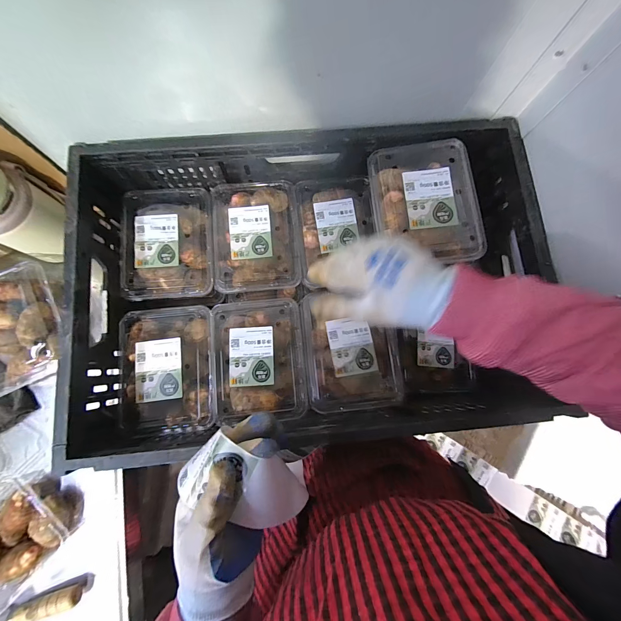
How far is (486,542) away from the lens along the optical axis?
196mm

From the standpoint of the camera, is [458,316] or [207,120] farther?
[207,120]

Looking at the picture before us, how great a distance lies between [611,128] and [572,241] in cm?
11.8

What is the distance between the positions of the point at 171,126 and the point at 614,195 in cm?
51.2

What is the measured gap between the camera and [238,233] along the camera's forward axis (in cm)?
43.7

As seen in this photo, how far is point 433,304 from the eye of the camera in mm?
265

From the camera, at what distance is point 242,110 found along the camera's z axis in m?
0.373

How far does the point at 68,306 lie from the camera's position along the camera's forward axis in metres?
0.342

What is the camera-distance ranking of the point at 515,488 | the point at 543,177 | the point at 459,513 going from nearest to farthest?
the point at 459,513 < the point at 543,177 < the point at 515,488

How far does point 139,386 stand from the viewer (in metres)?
0.392

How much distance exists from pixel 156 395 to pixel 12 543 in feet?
1.025

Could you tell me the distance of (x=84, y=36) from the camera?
30.9 centimetres

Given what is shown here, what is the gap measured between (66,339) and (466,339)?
16.52 inches

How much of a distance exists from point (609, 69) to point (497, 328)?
307mm

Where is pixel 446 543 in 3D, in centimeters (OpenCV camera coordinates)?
(9.2, 15.8, 20.0)

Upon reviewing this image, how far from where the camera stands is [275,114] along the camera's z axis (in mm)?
381

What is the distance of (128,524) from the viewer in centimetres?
46.0

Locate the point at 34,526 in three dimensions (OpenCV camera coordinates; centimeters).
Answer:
(-39.1, 30.7, 41.8)

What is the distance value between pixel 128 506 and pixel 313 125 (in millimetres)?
630

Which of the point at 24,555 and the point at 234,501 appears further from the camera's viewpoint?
the point at 24,555

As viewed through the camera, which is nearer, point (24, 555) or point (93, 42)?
point (93, 42)

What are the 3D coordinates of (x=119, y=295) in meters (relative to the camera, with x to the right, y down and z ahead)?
(-0.277, -0.022, 0.428)

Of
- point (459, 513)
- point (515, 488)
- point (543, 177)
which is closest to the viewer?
point (459, 513)
